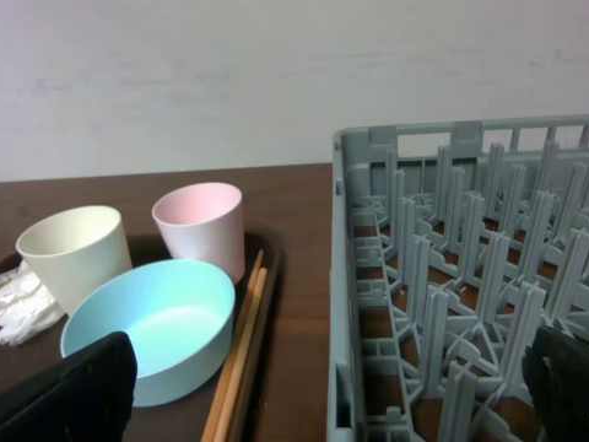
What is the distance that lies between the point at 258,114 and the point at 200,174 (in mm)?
132

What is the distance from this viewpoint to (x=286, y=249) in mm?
429

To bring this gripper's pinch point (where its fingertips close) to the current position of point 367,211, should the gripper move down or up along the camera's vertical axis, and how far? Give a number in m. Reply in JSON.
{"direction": "up", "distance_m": 0.045}

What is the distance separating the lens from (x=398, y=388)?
0.849 feet

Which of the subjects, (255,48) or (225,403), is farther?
(255,48)

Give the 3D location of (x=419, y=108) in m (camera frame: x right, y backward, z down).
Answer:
(0.182, -0.567, -0.164)

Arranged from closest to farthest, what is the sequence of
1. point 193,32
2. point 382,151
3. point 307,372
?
point 307,372 → point 382,151 → point 193,32

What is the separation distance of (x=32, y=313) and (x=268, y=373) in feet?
0.691

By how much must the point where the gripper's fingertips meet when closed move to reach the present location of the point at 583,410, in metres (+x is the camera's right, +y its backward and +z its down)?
(0.044, 0.029, -0.001)

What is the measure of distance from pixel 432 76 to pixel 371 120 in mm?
104

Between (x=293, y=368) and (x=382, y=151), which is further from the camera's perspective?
(x=382, y=151)

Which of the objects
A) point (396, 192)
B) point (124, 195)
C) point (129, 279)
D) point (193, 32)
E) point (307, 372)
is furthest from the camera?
point (124, 195)

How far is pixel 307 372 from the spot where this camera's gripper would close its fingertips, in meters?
0.209

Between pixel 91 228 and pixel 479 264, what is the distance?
0.355 meters

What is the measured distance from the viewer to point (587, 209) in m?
0.369

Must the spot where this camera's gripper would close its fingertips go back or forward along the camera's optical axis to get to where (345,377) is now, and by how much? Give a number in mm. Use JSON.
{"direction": "forward", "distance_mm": 72}

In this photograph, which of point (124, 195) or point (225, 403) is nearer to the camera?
point (225, 403)

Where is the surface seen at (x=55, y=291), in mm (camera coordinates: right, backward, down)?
(-190, -332, 56)

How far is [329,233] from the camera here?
44.6 centimetres

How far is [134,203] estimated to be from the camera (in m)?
0.572

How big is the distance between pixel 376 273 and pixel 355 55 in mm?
327

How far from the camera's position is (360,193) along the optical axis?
0.470 meters

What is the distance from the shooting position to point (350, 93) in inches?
22.33

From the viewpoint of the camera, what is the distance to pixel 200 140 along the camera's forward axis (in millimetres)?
627

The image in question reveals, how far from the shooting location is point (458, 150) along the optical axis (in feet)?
1.422

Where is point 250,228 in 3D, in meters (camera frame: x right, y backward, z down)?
(-0.050, -0.476, 0.009)

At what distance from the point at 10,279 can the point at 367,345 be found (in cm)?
33.6
